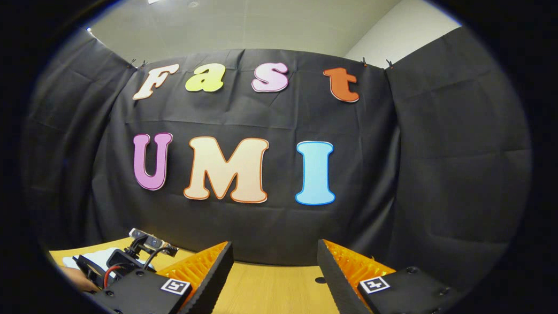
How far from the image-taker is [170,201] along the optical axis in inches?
26.02

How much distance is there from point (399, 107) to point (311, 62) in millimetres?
594

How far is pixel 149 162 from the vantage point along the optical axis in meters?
0.680

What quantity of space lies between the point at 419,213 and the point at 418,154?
0.309m

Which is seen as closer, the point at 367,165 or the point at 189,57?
the point at 367,165

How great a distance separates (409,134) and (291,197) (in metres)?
0.694

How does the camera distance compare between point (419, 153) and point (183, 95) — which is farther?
point (183, 95)

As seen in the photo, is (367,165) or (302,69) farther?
(302,69)

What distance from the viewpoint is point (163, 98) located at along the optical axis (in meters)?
0.775

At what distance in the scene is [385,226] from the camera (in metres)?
0.696

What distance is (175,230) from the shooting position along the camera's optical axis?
64.4 centimetres

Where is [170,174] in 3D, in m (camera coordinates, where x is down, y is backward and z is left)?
(0.086, -0.686, 0.507)

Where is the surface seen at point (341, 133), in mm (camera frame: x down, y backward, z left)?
(-131, -781, -298)

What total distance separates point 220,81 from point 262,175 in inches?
24.87

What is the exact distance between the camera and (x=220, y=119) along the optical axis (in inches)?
30.90

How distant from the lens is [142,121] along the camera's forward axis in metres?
0.728

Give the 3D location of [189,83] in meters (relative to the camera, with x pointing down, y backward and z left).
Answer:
(-0.494, -0.817, 0.513)

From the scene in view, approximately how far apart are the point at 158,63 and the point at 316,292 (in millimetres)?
1788

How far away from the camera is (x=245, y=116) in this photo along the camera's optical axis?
80.3 cm

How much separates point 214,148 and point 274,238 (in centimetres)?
52.9

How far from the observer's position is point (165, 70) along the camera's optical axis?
83.8cm
